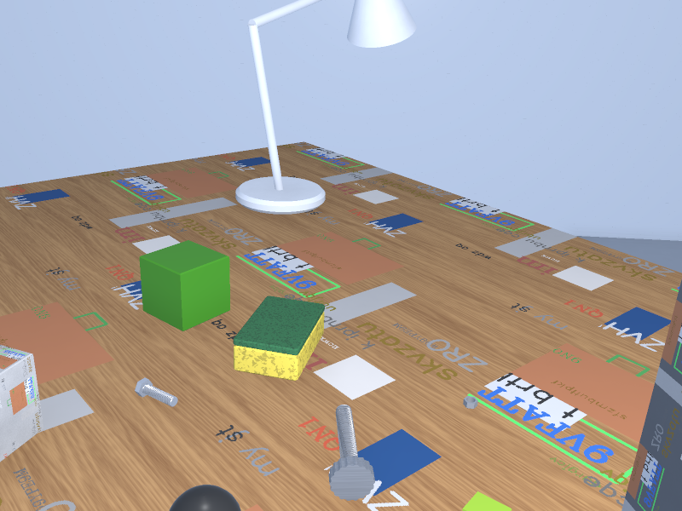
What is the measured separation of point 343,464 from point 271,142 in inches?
22.72

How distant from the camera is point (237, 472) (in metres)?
0.465

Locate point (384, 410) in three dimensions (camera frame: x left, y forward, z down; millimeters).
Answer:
(-34, 538, 119)

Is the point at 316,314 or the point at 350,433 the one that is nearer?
the point at 350,433

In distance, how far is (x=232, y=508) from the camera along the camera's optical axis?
38.6 centimetres

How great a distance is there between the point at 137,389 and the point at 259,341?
0.327ft

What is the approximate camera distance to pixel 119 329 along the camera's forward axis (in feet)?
2.077

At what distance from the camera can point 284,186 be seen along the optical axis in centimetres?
98.9

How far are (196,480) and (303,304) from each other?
0.209 meters

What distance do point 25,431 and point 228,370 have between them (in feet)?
0.526

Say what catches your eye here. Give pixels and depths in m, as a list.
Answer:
- bolt (154,393): 0.530 m
- block (185,284): 0.619 m
- sponge (279,338): 0.570 m

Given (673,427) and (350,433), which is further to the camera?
(350,433)

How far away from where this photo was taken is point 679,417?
32.5cm

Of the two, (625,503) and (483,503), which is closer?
(625,503)

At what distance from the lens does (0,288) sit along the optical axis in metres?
0.697

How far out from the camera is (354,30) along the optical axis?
1.072 m

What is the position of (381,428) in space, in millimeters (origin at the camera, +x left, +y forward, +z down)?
(-30, 516, 128)

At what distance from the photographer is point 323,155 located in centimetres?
122.7
